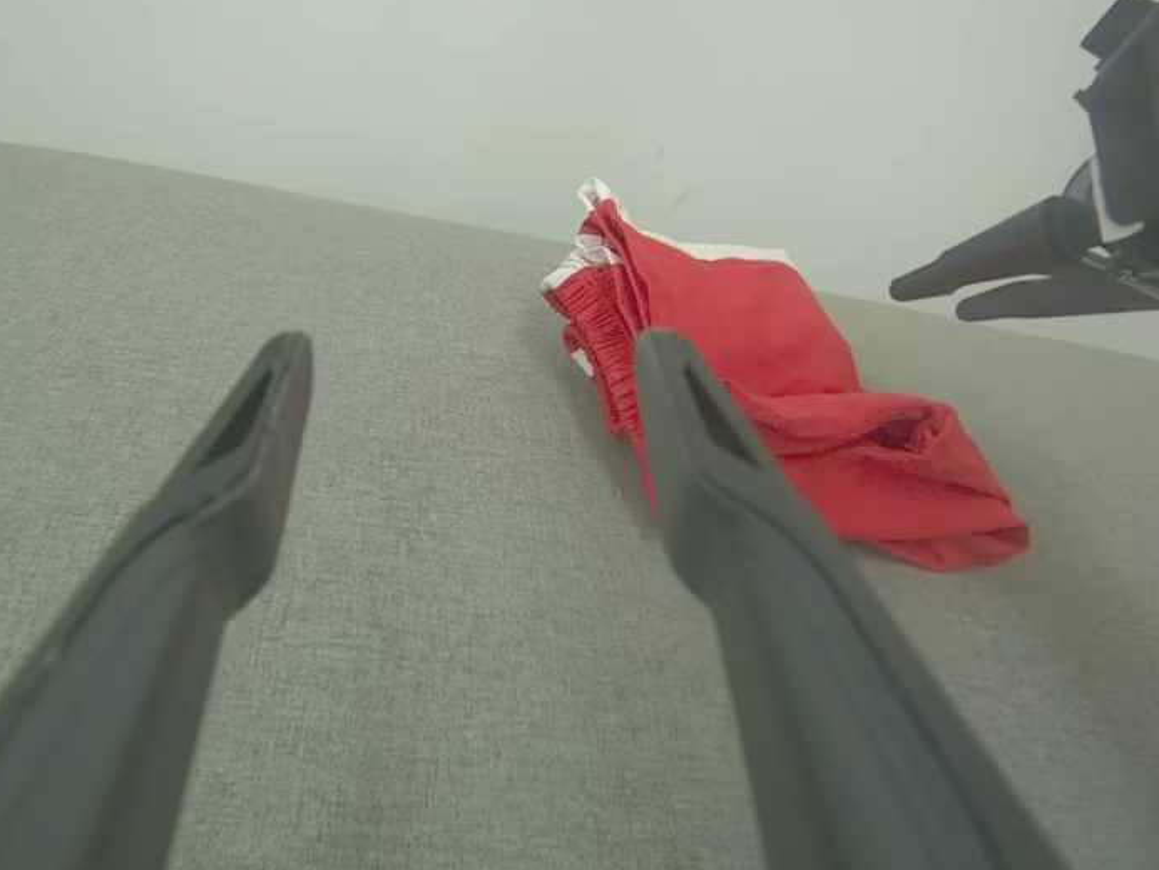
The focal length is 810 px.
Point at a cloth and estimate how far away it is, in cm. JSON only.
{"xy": [875, 452], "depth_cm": 29.2}
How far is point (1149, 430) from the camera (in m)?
0.465
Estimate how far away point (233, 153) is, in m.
0.684
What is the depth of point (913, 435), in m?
0.295
